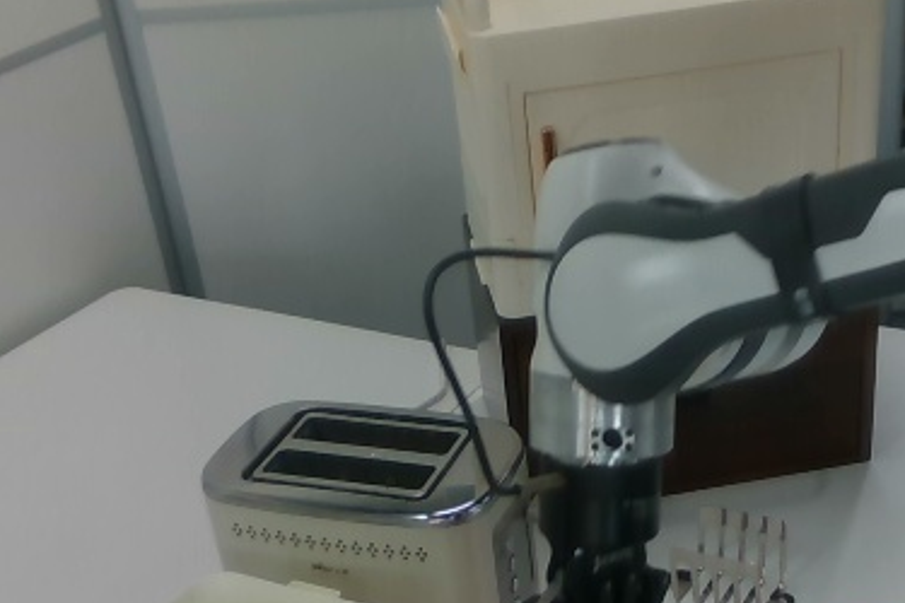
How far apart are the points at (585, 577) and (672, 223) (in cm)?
25.8
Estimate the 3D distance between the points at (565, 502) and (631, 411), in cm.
6.9
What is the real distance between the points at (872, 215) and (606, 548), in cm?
29.2
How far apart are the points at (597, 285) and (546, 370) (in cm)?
15.4
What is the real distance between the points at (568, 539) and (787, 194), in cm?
27.9
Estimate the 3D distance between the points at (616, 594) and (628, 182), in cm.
25.3
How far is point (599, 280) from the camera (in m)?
0.710
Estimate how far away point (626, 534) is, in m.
0.866
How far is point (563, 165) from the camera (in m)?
0.829
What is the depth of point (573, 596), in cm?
87.5
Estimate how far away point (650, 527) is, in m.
0.877
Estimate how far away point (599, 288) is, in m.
0.710
